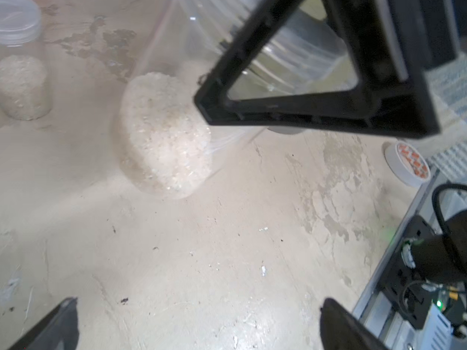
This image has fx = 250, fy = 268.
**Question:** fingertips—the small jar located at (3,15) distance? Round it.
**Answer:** Straight-line range from the fingertips to the small jar located at (3,15): 26 centimeters.

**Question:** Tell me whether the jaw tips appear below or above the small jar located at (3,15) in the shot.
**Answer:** In the shot, the jaw tips are below the small jar located at (3,15).

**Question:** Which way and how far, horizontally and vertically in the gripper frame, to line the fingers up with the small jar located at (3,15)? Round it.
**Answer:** Aligning the claw with the small jar located at (3,15) in the gripper's own frame takes 17 centimeters left and 8 centimeters up.

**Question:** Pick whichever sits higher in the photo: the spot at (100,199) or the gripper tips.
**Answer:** The spot at (100,199) is higher in the photo.

